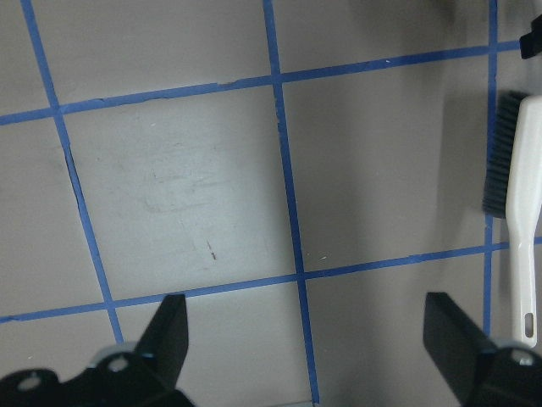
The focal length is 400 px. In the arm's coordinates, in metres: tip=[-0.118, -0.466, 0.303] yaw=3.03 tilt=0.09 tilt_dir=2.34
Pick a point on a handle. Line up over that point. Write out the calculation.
Handle: pixel (523, 195)
Going straight down, the gripper lands at: (275, 166)
Offset right in the image ≈ 0.264 m
Offset up in the image ≈ -0.028 m
Image right, in the arm's axes = (cos(yaw), sin(yaw)) = (cos(3.03), sin(3.03)) = (-0.994, 0.111)
Image up, in the arm's axes = (-sin(yaw), cos(yaw)) = (-0.111, -0.994)
Move = offset right × image right + offset up × image up = 0.264 × (-0.994, 0.111) + (-0.028) × (-0.111, -0.994) = (-0.259, 0.057) m
New position = tip + move = (-0.118, -0.466) + (-0.259, 0.057) = (-0.377, -0.409) m
Length of the move = √((-0.259)² + 0.057²) = 0.265 m
Lined up already (within 0.02 m)? 0.265 ≥ 0.02, so no
